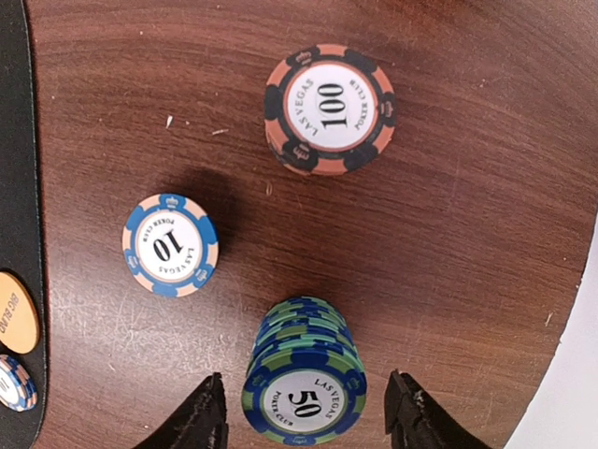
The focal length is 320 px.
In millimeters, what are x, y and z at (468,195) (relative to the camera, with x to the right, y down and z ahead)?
(77, -12, 134)

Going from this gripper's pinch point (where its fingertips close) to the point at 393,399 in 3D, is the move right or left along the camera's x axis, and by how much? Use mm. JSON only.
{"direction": "right", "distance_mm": 26}

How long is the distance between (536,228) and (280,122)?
0.145m

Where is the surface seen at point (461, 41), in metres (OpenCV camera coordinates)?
(0.078, -0.089, 0.126)

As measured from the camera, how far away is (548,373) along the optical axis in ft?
0.493

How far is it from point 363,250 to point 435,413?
7.8cm

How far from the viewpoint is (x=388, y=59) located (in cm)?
12.5

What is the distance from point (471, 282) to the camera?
138 mm

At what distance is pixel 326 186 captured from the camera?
0.130m

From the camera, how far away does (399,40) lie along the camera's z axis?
12.5cm

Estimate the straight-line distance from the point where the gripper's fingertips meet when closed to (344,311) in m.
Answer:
0.049

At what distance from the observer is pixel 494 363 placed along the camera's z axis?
14.5 centimetres

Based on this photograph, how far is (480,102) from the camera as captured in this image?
0.130 meters

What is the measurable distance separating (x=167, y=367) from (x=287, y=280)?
0.246 ft

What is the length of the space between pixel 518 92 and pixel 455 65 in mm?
40

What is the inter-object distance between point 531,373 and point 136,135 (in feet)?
0.841

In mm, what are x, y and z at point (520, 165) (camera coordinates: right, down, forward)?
(111, -29, 134)

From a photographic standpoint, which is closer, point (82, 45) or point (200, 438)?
point (200, 438)

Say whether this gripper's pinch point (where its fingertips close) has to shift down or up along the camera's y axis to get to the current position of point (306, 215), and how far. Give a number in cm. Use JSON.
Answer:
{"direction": "up", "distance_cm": 5.7}

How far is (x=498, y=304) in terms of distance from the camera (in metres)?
0.141

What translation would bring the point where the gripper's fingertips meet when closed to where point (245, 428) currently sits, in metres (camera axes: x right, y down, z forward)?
(-0.032, 0.053, 0.048)

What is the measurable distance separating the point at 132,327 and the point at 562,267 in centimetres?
23.5

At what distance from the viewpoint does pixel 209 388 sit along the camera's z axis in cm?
8.0

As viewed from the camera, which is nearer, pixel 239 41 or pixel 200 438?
pixel 200 438

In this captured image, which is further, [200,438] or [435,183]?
[435,183]
